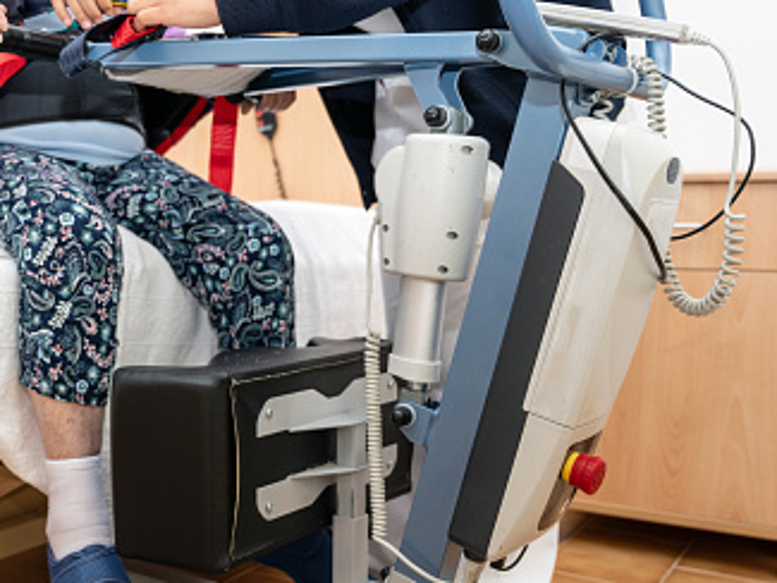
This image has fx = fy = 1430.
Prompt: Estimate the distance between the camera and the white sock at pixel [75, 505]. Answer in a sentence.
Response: The camera is 1.69 m from the white sock at pixel [75, 505].

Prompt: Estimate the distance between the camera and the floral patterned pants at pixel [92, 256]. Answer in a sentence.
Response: The camera is 1.70 m from the floral patterned pants at pixel [92, 256].

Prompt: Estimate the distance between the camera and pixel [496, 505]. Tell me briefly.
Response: The camera is 1.51 m from pixel [496, 505].

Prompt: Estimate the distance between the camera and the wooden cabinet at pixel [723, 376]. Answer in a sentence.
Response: The camera is 2.51 m from the wooden cabinet at pixel [723, 376].

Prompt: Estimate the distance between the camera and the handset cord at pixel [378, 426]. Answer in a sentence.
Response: The camera is 1.53 m from the handset cord at pixel [378, 426].

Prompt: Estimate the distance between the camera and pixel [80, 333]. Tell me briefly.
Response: The camera is 1.69 m from pixel [80, 333].

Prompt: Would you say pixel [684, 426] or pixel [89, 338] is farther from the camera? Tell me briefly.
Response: Pixel [684, 426] lies farther out.

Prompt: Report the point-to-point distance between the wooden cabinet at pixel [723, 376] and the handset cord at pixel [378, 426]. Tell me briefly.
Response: Close to 1.21 m.

